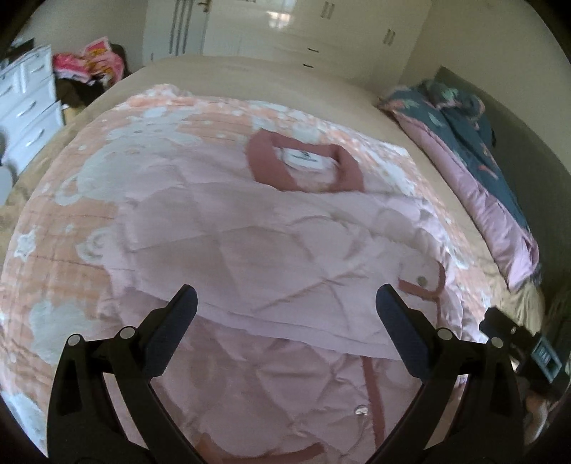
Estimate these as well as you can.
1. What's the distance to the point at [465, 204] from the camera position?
616 mm
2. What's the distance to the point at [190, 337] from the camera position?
175 mm
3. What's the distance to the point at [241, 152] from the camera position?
368 mm
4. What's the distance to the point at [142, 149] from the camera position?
350 mm
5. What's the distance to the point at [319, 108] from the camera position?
739 mm
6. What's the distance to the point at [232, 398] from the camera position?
148 mm
